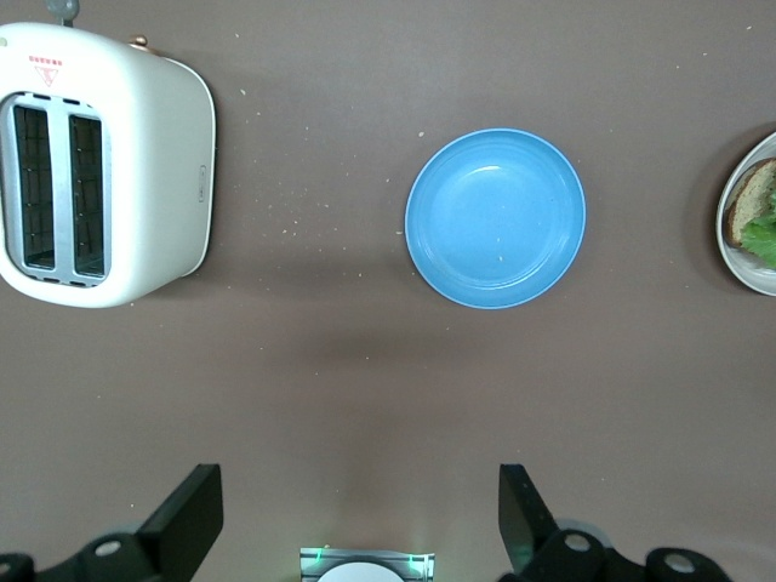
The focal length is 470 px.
How far across, left or right, is the toaster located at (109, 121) from the jaws, in cm? Return JSON. Count right as positive.
=> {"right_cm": -21}
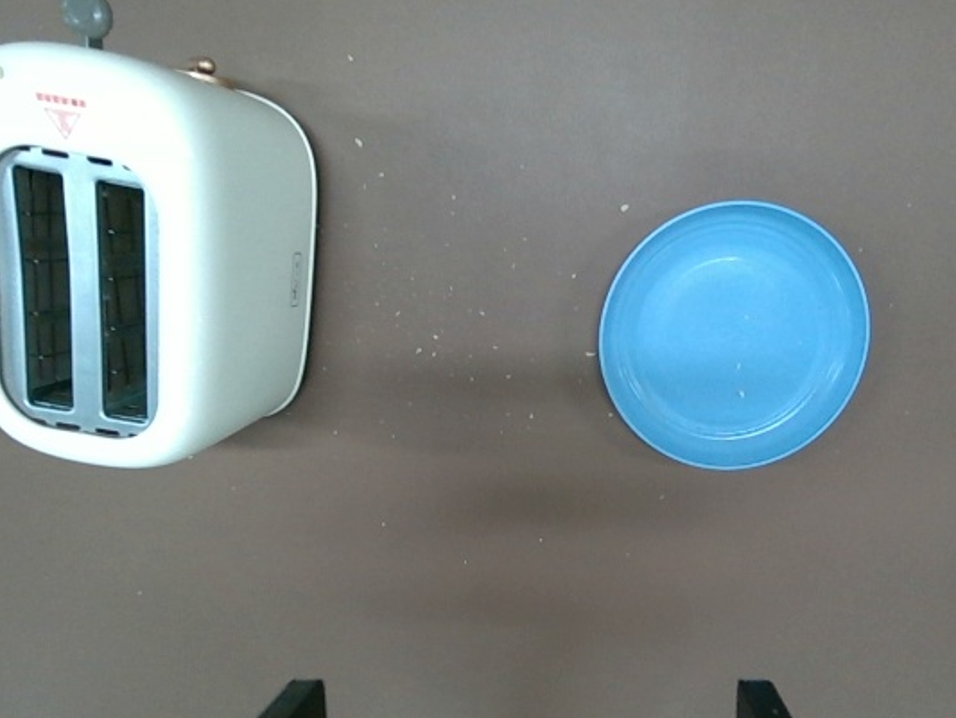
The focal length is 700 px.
How far across, left or right, is the blue plate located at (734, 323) from the jaws, in cm? Return JSON. Count right as positive.
=> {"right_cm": 13}
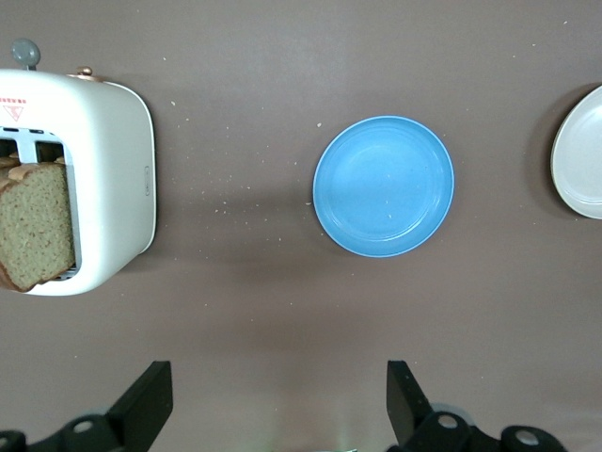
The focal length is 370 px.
How far across, left or right, is the blue plate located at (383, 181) from the jaws, in cm? Return JSON. Positive means right.
=> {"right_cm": 12}
